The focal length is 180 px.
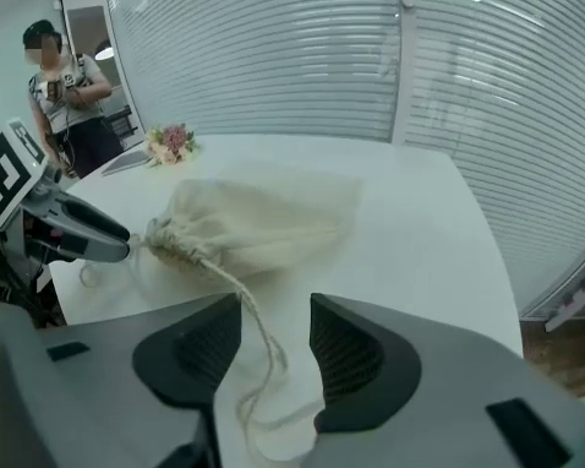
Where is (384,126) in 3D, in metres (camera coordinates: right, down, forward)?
(0.235, -0.256, 0.385)

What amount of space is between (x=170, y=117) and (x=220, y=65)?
0.357m

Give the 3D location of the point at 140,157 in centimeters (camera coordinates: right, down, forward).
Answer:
(-51.7, -24.5, 46.9)

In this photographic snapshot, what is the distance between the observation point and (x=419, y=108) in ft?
1.054

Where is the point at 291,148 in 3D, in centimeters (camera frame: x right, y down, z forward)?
(0.1, -19.9, 40.2)

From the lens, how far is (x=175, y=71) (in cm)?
42.1

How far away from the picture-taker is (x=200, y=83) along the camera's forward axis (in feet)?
1.449

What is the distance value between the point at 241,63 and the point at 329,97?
0.269 m

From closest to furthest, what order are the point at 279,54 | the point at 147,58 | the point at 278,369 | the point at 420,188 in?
the point at 278,369 → the point at 420,188 → the point at 279,54 → the point at 147,58

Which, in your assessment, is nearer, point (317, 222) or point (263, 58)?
point (317, 222)

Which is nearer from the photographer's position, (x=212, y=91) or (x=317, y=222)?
(x=317, y=222)

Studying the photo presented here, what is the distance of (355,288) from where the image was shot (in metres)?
0.176

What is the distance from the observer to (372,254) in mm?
200

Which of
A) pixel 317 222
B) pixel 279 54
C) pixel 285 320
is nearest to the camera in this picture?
pixel 285 320

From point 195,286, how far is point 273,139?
42.3cm

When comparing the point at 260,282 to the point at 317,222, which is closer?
the point at 260,282

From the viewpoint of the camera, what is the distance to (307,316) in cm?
16.1

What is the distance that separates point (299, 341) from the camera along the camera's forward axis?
0.147 metres

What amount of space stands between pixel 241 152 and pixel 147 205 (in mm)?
248

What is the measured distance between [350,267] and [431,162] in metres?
0.329

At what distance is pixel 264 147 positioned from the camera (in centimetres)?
41.9

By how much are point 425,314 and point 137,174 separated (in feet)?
2.130

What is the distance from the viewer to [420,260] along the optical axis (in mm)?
187
